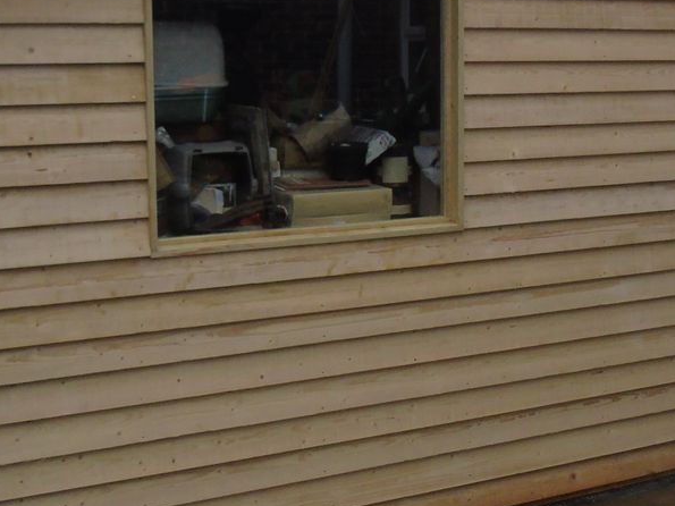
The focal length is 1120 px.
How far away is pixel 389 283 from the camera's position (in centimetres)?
428

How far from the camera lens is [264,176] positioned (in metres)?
4.58

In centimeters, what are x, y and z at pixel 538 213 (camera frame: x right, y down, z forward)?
(83, -16, 456)

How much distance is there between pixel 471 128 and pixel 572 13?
2.25 feet

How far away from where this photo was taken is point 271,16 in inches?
225

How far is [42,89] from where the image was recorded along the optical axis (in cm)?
364

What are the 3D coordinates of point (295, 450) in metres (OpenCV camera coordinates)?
(-0.15, 0.72, 4.19)

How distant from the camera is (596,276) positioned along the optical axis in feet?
15.5

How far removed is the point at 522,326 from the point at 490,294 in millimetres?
218

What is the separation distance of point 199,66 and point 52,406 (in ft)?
4.74

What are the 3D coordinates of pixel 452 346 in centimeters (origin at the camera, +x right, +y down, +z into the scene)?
(45, 36, 444)

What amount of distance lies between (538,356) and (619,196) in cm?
77

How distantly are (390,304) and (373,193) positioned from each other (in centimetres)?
49

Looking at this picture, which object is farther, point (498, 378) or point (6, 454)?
point (498, 378)

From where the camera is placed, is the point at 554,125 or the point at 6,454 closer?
the point at 6,454

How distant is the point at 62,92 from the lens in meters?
3.67

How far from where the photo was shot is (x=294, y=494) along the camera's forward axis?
421cm

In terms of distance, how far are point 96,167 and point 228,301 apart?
0.66 metres

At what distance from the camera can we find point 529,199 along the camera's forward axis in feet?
14.9

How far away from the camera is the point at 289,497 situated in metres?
4.21
